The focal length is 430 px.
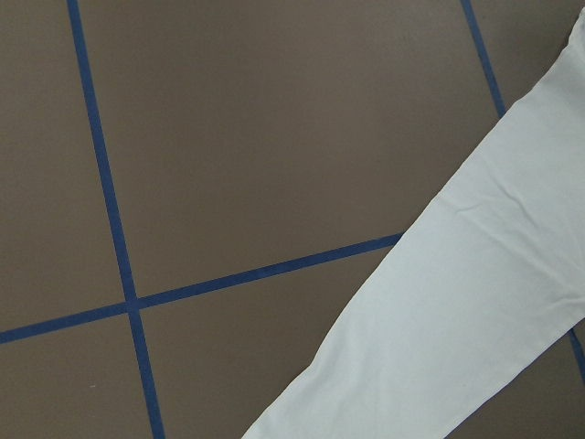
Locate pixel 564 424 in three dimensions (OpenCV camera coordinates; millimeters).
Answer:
(232, 173, 360)

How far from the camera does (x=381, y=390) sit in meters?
0.35

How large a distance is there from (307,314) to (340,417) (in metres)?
0.09

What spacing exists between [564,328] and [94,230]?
1.316ft

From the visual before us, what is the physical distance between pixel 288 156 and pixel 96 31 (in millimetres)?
188

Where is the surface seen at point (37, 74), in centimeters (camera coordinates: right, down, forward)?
(-20.5, -11.9, 34.0)

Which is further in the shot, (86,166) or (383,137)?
(383,137)

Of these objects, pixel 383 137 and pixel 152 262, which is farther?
pixel 383 137

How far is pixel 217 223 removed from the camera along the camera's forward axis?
345mm

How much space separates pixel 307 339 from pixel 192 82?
231 millimetres

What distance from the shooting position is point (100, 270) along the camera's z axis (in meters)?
0.33

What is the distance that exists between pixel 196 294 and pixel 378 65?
248mm

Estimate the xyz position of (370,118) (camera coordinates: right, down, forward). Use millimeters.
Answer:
(67, -89, 366)

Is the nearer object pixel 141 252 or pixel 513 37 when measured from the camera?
pixel 141 252

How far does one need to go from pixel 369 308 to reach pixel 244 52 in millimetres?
239

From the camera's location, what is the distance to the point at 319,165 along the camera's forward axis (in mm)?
358

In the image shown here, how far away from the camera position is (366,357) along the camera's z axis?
0.35m

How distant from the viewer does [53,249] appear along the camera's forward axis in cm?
33.0

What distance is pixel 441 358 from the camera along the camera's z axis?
0.35 meters

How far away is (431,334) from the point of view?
1.162 feet

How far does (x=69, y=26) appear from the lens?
13.61 inches
